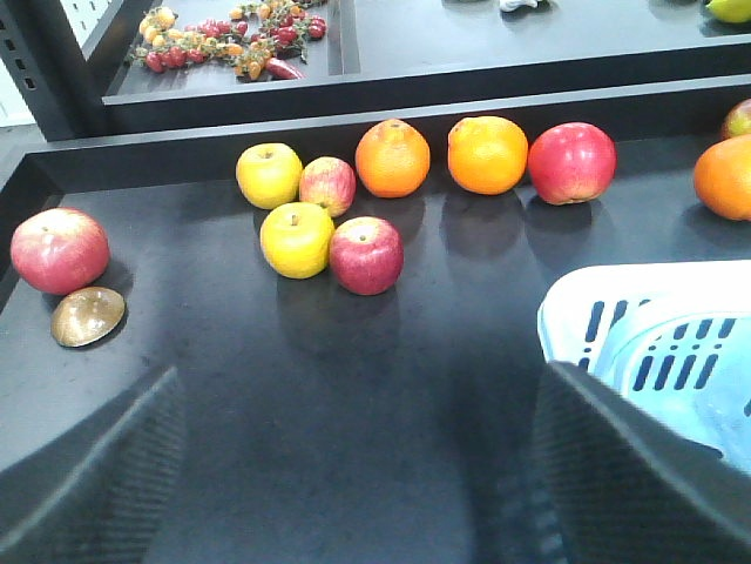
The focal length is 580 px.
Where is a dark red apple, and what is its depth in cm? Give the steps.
Pixel: (59, 247)
Edges: (41, 212), (79, 289)
Size in pixels = sqrt((79 - 41)^2 + (289 - 212)^2) = 86 px
Physical size ≈ 9.0 cm
Distance = focal length * physical size / size in pixels = 580 * 9.0 / 86 = 60.7 cm
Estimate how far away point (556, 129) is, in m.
0.66
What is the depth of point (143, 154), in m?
0.75
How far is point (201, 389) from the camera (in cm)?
54.2
